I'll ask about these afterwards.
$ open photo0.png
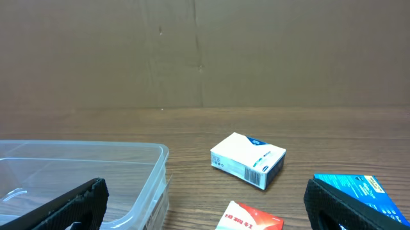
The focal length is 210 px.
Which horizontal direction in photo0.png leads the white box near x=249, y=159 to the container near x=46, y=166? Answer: Left.
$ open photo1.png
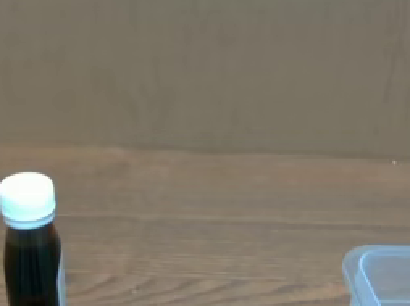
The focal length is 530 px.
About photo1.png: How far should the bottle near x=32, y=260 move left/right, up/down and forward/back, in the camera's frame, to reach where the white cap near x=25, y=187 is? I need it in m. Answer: 0.003 m left, 0.040 m up, 0.006 m back.
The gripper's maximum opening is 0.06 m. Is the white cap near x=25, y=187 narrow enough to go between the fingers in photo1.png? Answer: Yes.
